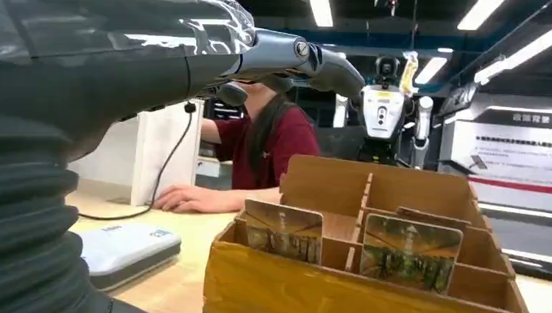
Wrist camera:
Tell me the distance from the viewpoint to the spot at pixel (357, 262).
0.225 metres
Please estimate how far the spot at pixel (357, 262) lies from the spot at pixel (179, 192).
0.453 metres
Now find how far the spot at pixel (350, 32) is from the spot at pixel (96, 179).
3.589 metres
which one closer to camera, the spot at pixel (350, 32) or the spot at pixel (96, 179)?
the spot at pixel (96, 179)
